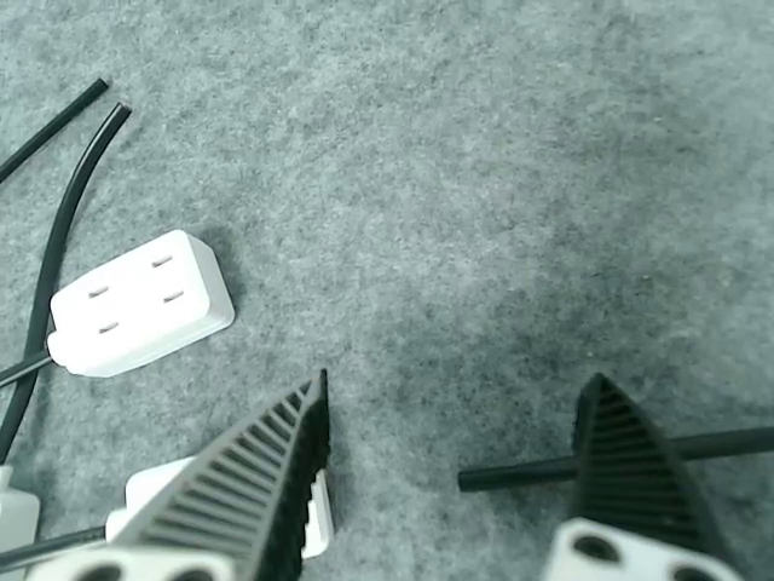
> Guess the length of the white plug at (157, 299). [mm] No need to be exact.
Approximately 57 mm.
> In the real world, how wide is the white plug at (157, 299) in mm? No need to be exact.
Best guess: 32 mm.
